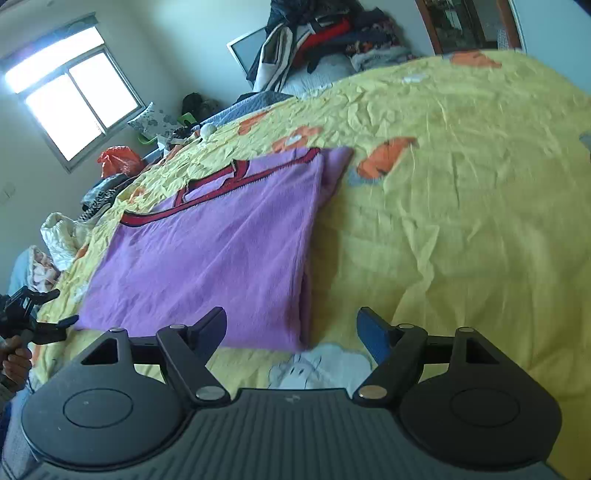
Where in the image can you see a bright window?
(70, 99)

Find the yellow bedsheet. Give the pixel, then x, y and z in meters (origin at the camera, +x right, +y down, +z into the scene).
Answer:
[461,221], at (0.120, -0.019, 0.169)

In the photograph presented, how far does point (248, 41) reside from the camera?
82.67 inches

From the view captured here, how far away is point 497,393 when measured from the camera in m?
0.046

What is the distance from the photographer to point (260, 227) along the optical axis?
0.270 m

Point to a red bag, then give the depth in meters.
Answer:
(118,158), 1.501 meters

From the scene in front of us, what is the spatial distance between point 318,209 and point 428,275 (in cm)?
13.1

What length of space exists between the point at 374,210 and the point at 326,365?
0.439ft

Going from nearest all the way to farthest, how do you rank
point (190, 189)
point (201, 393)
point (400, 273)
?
point (201, 393)
point (400, 273)
point (190, 189)

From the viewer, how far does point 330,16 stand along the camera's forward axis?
4.434ft

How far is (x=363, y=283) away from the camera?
0.180 meters

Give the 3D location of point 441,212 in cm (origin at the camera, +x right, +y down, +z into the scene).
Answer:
(11.2, -2.7, 18.4)

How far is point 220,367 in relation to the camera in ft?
0.606

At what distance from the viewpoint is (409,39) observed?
5.261 feet

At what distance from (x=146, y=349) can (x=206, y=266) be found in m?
0.200

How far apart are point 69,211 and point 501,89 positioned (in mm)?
2757

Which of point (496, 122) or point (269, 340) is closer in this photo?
point (269, 340)

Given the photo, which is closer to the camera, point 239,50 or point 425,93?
point 425,93

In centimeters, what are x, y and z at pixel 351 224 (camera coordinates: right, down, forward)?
(4.9, -2.0, 22.6)

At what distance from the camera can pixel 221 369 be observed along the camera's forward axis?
0.600 ft

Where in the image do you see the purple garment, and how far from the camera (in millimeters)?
(207,254), 296 millimeters
